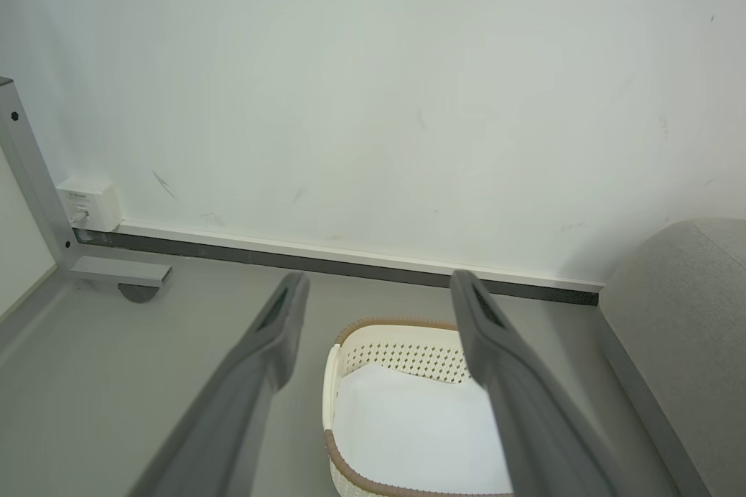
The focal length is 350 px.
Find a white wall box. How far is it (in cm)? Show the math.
Position in the image: (89, 204)
Opposite edges: (89, 177), (89, 229)
Size in pixels = 229 - 177 = 52 px
Physical size ≈ 10.2 cm
Distance from the camera = focal length * physical size / size in pixels = 350 * 10.2 / 52 = 68.7 cm
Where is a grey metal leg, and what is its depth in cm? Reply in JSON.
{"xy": [19, 160], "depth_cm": 47.6}
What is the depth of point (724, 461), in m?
0.42
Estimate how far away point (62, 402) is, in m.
0.50
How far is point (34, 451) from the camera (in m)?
0.44
